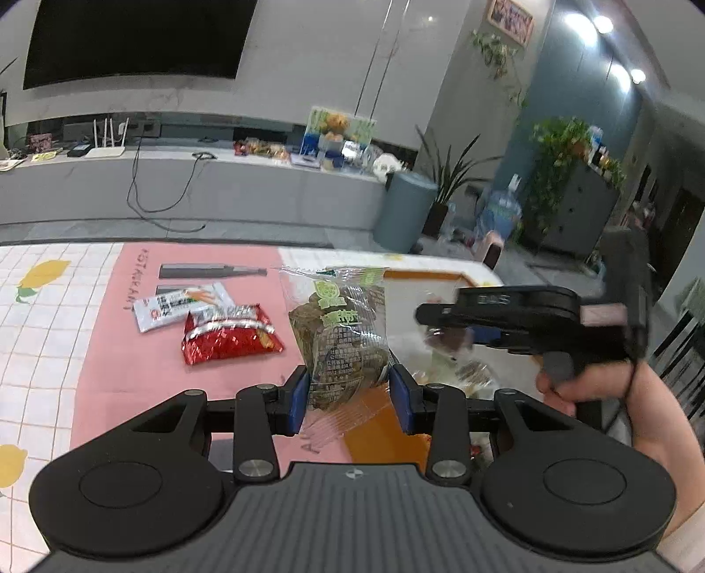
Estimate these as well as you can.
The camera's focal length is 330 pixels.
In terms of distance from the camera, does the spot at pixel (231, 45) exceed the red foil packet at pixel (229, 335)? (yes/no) Yes
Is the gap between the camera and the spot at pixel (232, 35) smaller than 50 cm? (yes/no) No
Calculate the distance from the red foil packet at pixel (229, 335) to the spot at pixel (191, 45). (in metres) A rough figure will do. 1.46 m
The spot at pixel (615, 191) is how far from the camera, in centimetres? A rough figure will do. 246 cm
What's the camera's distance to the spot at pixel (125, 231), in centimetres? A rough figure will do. 121 cm
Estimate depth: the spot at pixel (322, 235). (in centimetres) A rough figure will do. 165 cm
